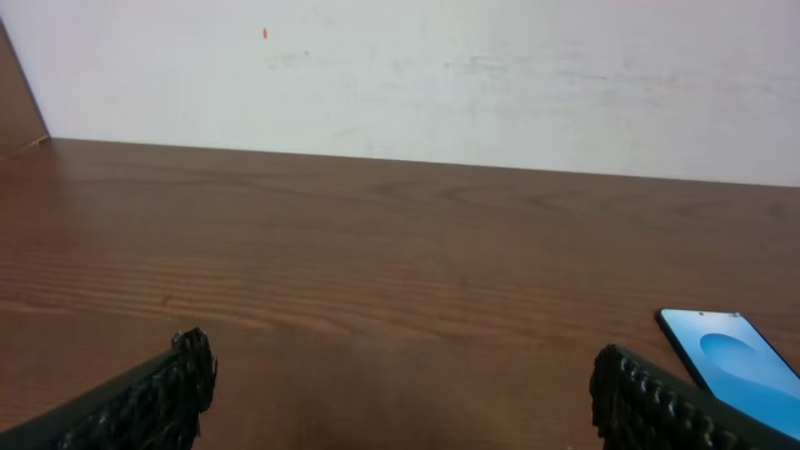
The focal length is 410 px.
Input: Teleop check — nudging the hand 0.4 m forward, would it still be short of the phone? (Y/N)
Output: N
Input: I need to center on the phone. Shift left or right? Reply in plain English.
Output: My answer: right.
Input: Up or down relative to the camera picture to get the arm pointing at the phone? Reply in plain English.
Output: Go down.
